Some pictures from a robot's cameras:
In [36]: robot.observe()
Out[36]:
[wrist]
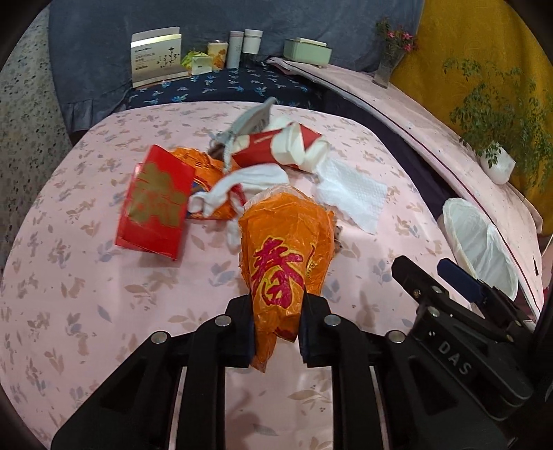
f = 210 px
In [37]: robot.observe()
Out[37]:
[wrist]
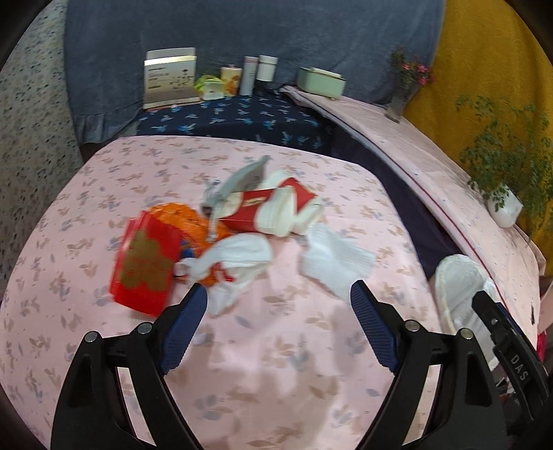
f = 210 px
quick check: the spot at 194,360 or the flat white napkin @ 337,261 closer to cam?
The spot at 194,360

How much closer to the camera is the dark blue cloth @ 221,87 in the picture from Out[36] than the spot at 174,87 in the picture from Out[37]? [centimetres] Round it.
9 cm

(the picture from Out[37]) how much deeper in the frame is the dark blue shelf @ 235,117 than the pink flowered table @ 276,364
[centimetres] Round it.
43 cm

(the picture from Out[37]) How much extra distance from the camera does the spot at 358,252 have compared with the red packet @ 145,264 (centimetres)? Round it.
8 cm

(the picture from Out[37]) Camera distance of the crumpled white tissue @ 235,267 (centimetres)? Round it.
19 cm

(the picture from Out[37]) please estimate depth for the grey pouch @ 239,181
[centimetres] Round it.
24 cm

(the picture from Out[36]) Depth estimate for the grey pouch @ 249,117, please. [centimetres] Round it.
22 cm

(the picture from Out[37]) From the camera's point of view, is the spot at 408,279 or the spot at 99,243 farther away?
The spot at 408,279

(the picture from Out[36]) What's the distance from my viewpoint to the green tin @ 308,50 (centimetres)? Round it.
68 cm

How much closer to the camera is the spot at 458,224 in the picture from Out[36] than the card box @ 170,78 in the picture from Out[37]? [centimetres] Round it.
25 cm

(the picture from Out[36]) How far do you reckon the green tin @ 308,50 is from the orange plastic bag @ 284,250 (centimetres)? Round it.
96 cm

